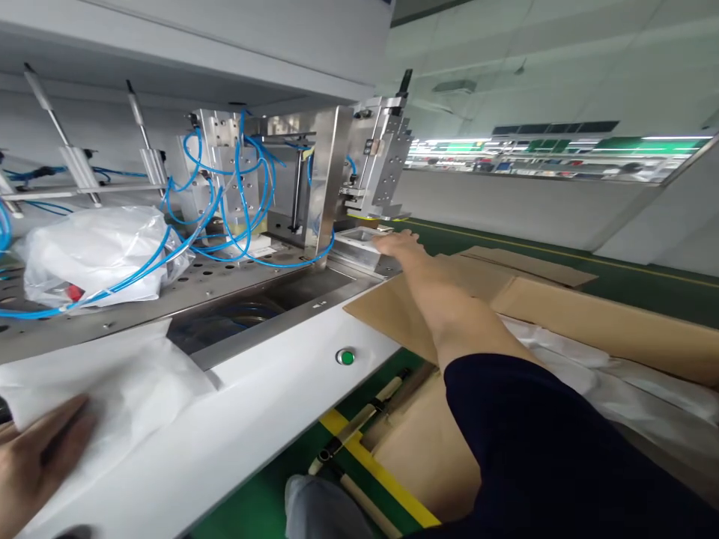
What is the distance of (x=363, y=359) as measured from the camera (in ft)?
1.39

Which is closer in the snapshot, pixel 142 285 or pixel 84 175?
pixel 142 285

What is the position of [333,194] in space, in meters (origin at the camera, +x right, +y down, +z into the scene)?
(-0.048, -0.186, 0.447)

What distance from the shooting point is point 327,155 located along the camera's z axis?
389 millimetres

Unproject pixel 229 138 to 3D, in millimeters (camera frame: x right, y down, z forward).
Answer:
(-244, -340, 401)

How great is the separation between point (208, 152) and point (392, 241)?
43.6 cm

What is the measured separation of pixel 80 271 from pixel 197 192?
0.983ft

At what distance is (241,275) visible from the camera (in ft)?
1.42

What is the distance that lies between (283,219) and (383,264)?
447mm

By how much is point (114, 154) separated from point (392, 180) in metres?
0.76

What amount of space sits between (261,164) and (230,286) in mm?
327

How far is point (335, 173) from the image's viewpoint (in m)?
0.42

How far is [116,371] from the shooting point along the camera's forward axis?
217 millimetres

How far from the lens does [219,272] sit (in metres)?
0.43

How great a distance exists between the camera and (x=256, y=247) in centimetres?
51.7

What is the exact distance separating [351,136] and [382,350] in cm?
55.8

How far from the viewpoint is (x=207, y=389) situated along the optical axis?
0.784 ft

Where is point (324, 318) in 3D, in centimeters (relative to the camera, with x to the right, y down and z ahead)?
(-6.0, 11.2, 41.1)

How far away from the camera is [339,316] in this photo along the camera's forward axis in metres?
0.43
